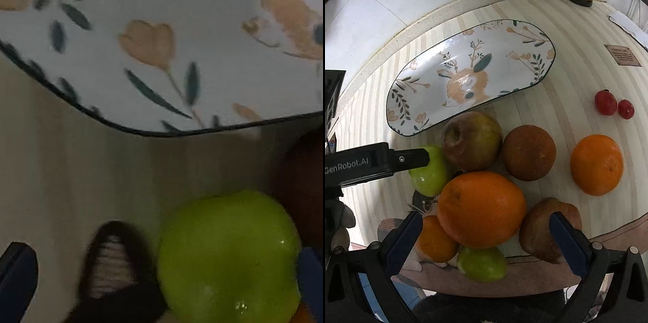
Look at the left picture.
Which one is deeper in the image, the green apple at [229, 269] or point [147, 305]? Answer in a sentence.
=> I'd go with point [147, 305].
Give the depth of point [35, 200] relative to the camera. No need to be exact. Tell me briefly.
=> Approximately 5 inches.
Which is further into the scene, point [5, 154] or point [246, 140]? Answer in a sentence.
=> Point [246, 140] is further.
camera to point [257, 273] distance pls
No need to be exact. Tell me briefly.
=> About 5 inches.
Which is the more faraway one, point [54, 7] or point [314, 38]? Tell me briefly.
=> Point [314, 38], I'd say.
